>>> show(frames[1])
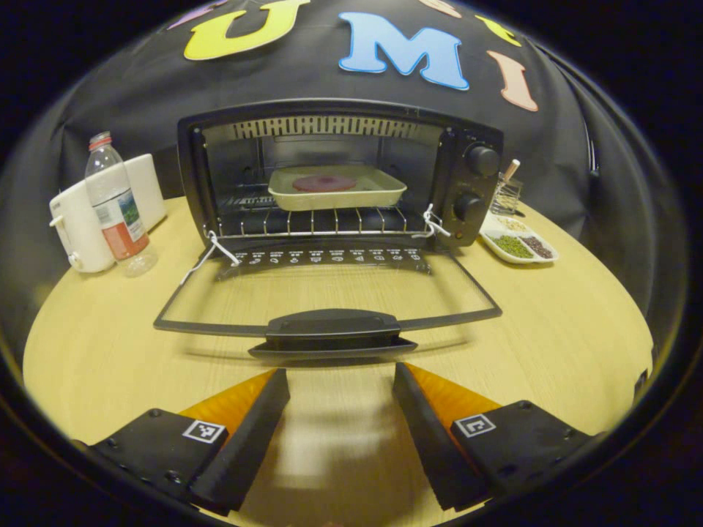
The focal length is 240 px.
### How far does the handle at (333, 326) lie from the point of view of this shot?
0.151 m.

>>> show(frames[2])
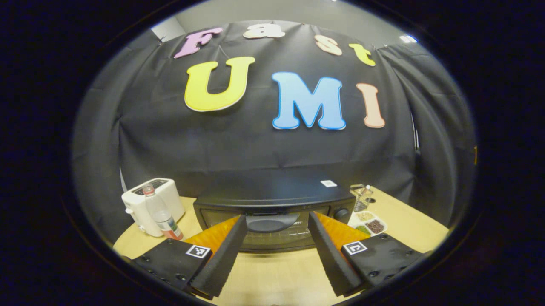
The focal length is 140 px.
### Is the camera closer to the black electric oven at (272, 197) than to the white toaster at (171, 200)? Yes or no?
Yes.

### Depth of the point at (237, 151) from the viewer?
0.573 m.

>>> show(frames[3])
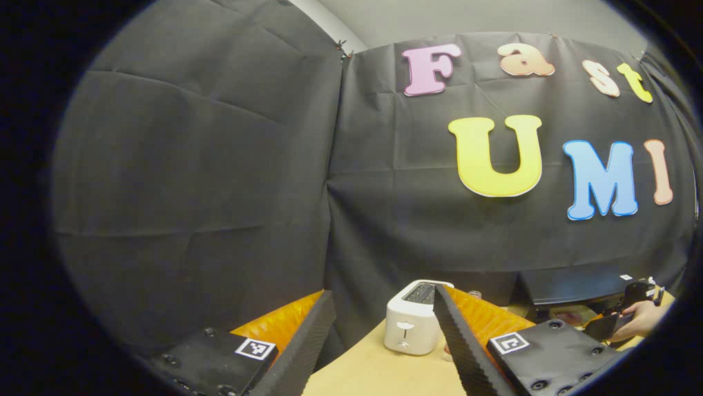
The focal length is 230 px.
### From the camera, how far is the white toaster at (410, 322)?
0.410 m.

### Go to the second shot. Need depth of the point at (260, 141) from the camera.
0.574 m.

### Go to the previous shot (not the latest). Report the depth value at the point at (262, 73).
0.532 m.

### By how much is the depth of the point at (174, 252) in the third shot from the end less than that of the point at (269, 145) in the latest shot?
0.417 m.

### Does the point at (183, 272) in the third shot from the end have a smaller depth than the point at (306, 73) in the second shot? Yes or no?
Yes.

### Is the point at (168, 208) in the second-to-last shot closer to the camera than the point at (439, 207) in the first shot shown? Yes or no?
No.

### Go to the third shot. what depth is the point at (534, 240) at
0.546 m.

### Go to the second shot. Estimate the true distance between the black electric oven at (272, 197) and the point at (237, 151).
0.360 m.

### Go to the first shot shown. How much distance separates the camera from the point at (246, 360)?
0.168 m.

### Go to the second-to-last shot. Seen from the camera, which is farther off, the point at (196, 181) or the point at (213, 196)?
The point at (196, 181).

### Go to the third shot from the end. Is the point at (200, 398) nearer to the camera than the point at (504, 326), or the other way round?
The point at (200, 398).

